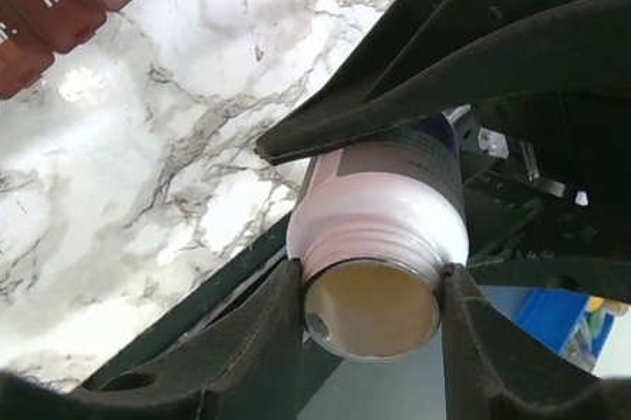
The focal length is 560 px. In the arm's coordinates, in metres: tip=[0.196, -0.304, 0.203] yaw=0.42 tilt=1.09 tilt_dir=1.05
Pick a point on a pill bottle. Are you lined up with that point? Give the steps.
Pill bottle: at (377, 225)
Going straight down, the gripper lands at: (28, 170)
Error right in the picture ≈ -0.007 m, ignoring height (the point only appears right of the landing spot because of the viewpoint)
Error up in the picture ≈ 0.016 m, ignoring height (the point only appears below the landing spot because of the viewpoint)
Picture right, in the arm's axes = (cos(yaw), sin(yaw)) = (cos(0.42), sin(0.42)) = (0.913, 0.408)
Picture up, in the arm's axes = (-sin(yaw), cos(yaw)) = (-0.408, 0.913)
Move = error right · picture right + error up · picture up = -0.007 · (0.913, 0.408) + 0.016 · (-0.408, 0.913) = (-0.013, 0.012) m
New position = tip + move = (0.196, -0.304) + (-0.013, 0.012) = (0.183, -0.292) m
Distance to move = √((-0.013)² + 0.012²) = 0.018 m
Lined up (within 0.02 m)? 0.018 < 0.02, so yes
